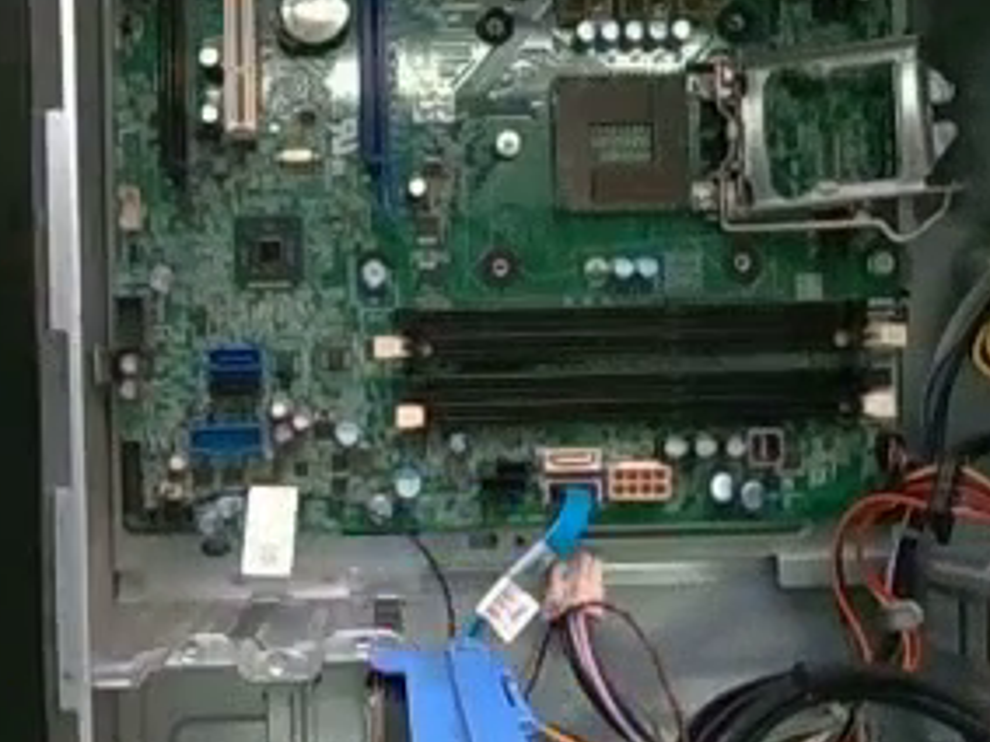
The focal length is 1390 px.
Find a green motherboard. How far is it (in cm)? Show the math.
Position in the image: (505, 110)
Endpoints: (113, 143), (907, 143)
Apparent size = 907 - 113 = 794 px
Physical size ≈ 24.2 cm
Distance from the camera = focal length × physical size / apparent size = 1390 × 24.2 / 794 = 42.4 cm
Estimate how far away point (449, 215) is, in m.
0.428
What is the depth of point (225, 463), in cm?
42.5
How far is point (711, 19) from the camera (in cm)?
42.9
